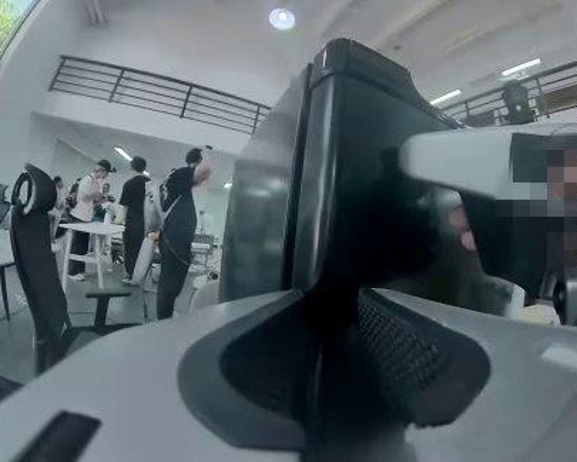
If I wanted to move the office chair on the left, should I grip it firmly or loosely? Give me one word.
Firmly
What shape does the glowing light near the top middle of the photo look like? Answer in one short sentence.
It looks round.
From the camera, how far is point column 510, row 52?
Point column 510, row 52 appears at a camera distance of 2.29 metres.
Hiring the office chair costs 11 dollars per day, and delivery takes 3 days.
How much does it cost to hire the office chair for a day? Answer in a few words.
11 dollars per day
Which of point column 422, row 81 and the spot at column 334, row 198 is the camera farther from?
Ranking point column 422, row 81 and the spot at column 334, row 198 by depth, the farther comes out as point column 422, row 81.
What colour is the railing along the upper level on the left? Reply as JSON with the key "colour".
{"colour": "black"}
